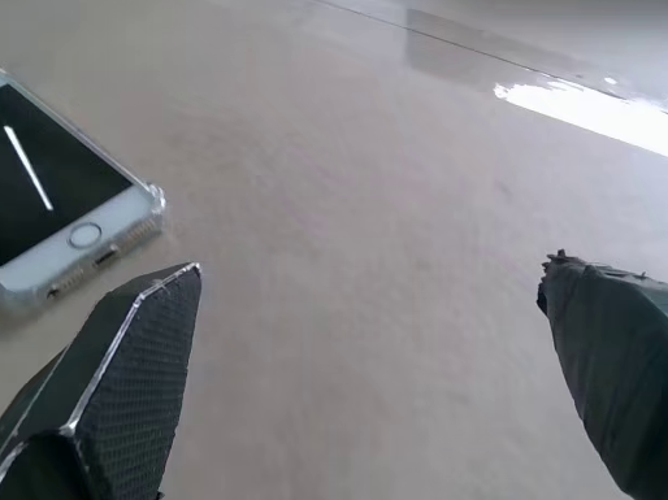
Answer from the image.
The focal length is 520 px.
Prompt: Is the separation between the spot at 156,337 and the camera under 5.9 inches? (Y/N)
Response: Y

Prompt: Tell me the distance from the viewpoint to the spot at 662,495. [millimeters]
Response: around 69 millimeters

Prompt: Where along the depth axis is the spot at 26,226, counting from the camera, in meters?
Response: around 0.167 meters

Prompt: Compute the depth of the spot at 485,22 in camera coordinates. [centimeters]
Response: around 27.4 centimeters

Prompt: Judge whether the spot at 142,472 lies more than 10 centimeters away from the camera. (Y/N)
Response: N

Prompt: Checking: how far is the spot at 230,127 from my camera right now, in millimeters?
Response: around 212 millimeters

